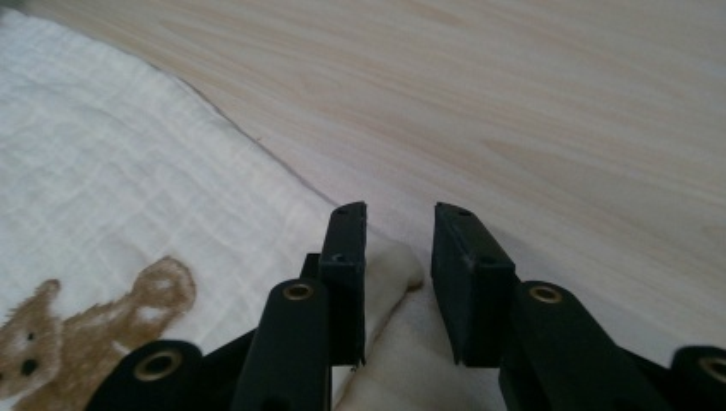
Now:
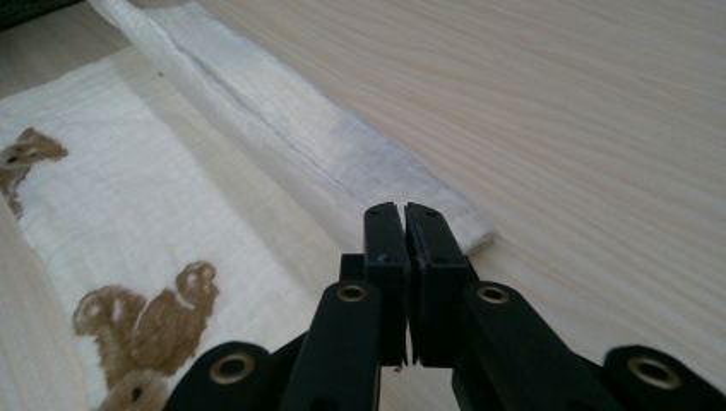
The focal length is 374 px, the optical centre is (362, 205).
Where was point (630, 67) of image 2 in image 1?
[472, 127]
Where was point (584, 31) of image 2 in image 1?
[407, 58]
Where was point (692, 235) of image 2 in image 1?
out of view
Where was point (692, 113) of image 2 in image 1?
[565, 222]
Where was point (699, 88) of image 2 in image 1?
[577, 158]
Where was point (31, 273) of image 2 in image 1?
out of view
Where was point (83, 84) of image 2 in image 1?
out of view
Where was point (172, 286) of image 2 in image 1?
moved
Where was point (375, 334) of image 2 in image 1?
on the gripper
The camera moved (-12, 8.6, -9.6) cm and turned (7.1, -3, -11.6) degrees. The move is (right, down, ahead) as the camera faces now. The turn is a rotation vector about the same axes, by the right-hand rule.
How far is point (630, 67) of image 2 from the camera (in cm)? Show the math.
In image 1: (472, 127)
Lens distortion: small
Without the rotation = (472, 127) rotated by (-7.1, 3, 11.6) degrees = (501, 199)
Disparity in y = 199 - 67 = 132 px
Pixels from centre = 199 - 205 = -6 px
Depth = (focal length · move down - pixels from centre · move ahead) / disparity = (374 · 8.6 - (-6) · (-9.6)) / 132 = (3216.4 - 57.6) / 132 = 3158.8 / 132 = 23.9 cm
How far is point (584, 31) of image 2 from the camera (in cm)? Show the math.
In image 1: (407, 58)
Lens distortion: small
Without the rotation = (407, 58) rotated by (-7.1, 3, 11.6) degrees = (448, 121)
Disparity in x = 448 - 584 = -136 px
Pixels from centre = 448 - 362 = 86 px
Depth = (focal length · move right - pixels from centre · move ahead) / disparity = (374 · (-12) - 86 · (-9.6)) / (-136) = (-4488 - (-825.6)) / (-136) = -3662.4 / (-136) = 26.9 cm
